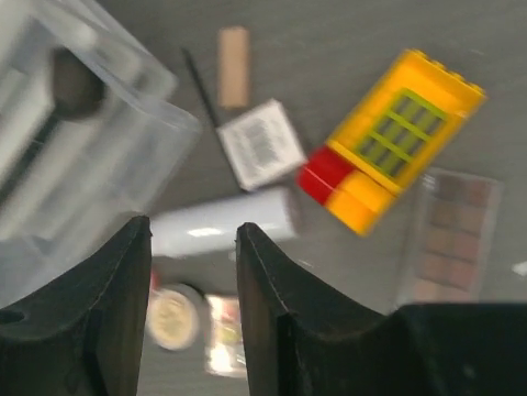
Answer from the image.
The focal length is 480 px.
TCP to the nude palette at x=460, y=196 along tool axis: 5.5 in
